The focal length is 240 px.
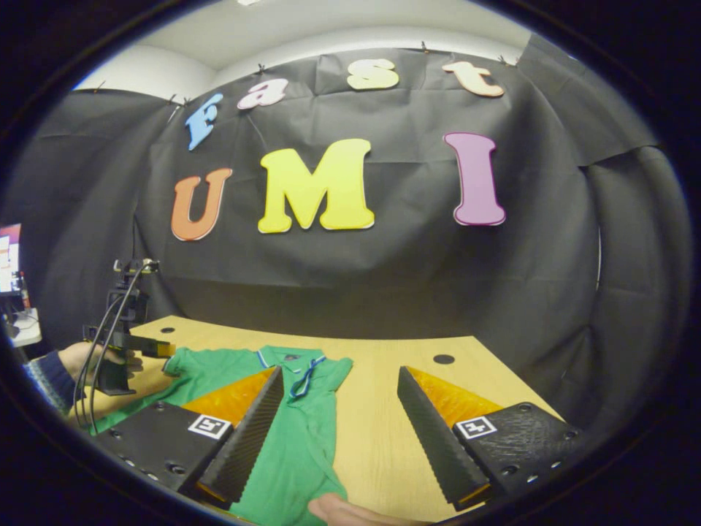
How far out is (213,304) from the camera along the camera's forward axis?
70.1 cm

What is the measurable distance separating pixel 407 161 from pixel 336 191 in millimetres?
232

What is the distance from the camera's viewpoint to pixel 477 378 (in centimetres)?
38.9

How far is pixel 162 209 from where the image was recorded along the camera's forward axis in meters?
0.731

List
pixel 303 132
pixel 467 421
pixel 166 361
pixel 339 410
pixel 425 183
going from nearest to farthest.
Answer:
pixel 467 421
pixel 339 410
pixel 166 361
pixel 425 183
pixel 303 132

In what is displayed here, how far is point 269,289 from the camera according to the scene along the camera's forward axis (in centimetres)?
66.6

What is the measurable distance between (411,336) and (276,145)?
837 millimetres

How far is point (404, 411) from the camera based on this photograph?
0.319 m

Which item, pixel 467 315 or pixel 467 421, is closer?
pixel 467 421

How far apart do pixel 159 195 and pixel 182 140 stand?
345 millimetres

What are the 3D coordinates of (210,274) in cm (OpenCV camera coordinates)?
(-47.4, 4.1, 68.9)

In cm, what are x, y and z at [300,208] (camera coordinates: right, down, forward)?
(-14.7, -18.3, 66.2)

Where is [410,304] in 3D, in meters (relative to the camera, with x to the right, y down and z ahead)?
(0.167, 0.128, 0.619)

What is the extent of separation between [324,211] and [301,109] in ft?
1.642

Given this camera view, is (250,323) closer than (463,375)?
No

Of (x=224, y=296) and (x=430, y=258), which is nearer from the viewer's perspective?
(x=430, y=258)

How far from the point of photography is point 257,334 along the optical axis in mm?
659

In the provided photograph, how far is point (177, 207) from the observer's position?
0.727m

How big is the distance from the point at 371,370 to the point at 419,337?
23.2cm

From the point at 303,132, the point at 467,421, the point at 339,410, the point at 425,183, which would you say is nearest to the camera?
the point at 467,421

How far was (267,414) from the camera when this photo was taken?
0.099 meters

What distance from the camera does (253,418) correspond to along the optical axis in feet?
0.258

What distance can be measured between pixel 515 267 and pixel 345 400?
1.886 ft
